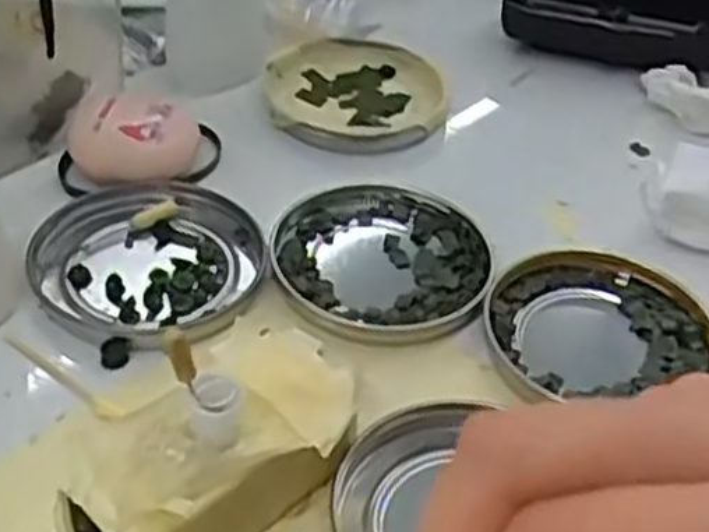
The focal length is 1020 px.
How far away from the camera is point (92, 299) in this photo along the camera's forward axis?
351 millimetres

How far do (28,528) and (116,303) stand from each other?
90 mm

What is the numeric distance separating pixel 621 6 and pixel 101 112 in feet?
0.896

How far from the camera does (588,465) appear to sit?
0.160m

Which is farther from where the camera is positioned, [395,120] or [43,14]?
[395,120]

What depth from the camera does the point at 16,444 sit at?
0.305 meters

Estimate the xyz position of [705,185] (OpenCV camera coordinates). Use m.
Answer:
(0.133, -0.031, 0.385)

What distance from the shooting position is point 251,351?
294 millimetres

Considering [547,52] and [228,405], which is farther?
[547,52]

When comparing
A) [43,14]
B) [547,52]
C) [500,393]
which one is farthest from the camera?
[547,52]

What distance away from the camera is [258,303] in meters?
0.352

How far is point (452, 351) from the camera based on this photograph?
344mm

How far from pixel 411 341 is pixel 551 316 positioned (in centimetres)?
5.4

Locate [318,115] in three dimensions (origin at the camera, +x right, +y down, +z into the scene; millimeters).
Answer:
(-16, -66, 448)

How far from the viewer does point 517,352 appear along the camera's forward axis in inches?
13.55

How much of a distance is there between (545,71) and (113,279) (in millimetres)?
251

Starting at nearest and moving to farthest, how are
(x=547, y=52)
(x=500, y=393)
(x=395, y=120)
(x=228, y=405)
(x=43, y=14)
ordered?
(x=228, y=405)
(x=500, y=393)
(x=43, y=14)
(x=395, y=120)
(x=547, y=52)

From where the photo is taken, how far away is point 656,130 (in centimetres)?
46.8

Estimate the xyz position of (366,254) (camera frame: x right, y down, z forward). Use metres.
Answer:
(0.004, -0.004, 0.379)

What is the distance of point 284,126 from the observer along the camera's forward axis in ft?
1.426

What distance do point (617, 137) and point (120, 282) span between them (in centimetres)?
23.1

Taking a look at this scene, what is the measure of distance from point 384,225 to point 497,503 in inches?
9.41
